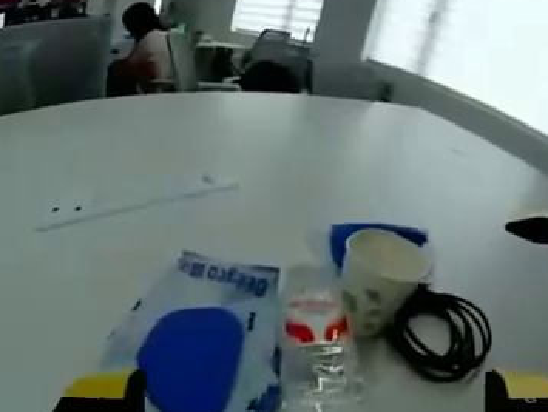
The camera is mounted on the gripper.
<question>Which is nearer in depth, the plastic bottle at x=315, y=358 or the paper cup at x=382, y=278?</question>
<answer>The plastic bottle.</answer>
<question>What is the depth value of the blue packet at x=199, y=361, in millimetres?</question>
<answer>230 millimetres.</answer>
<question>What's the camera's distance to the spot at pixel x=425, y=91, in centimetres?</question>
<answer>215.1 centimetres.</answer>
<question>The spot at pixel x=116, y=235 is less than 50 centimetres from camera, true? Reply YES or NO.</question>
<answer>YES.</answer>
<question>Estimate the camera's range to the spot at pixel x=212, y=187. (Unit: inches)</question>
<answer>18.1 inches.</answer>
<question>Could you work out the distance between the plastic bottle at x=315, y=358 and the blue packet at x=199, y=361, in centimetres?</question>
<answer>9.2 centimetres.</answer>
